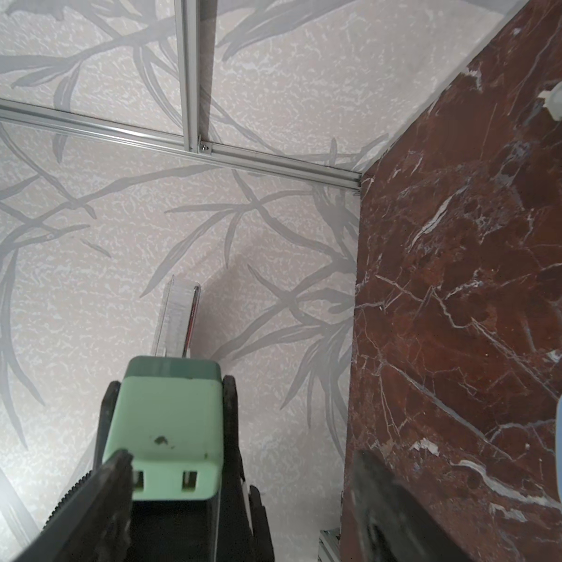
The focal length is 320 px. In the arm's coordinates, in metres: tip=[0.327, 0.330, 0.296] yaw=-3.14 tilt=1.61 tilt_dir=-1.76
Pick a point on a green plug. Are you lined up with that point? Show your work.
Green plug: at (167, 423)
Where the gripper would land if lowered straight down: right of the picture
Gap right in the picture ≈ -0.005 m
Gap up in the picture ≈ 0.019 m
Picture right, in the arm's axes = (cos(yaw), sin(yaw)) = (cos(-3.14), sin(-3.14)) = (-1.000, -0.002)
Picture up, in the arm's axes = (-sin(yaw), cos(yaw)) = (0.002, -1.000)
Move = gap right * picture right + gap up * picture up = -0.005 * (-1.000, -0.002) + 0.019 * (0.002, -1.000) = (0.005, -0.019) m
Goal = tip + move = (0.327, 0.330) + (0.005, -0.019) = (0.332, 0.311) m
Length of the move = sqrt(0.005^2 + (-0.019)^2) = 0.01965 m
Lined up (within 0.02 m)? 0.01965 < 0.02, so yes
